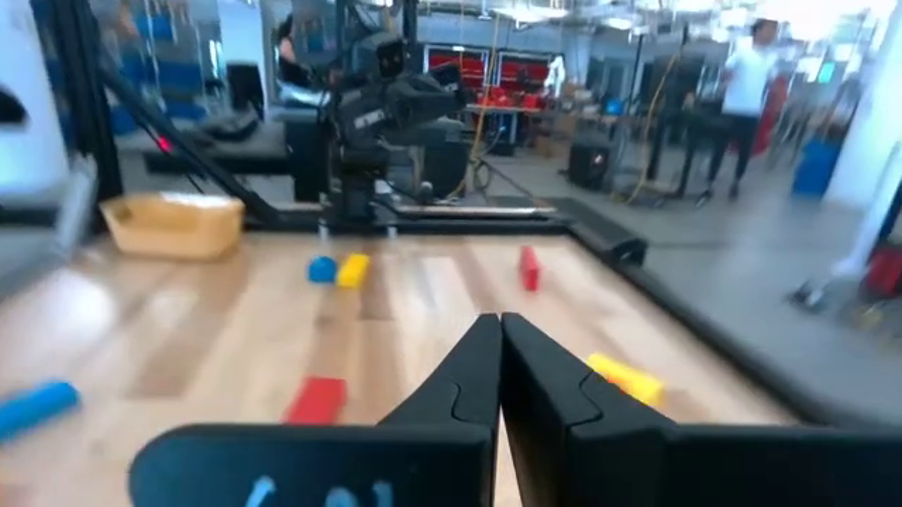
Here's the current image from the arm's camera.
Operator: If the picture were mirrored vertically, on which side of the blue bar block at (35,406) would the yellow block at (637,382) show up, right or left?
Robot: right
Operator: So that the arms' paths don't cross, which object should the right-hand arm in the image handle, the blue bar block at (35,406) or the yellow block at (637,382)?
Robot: the yellow block
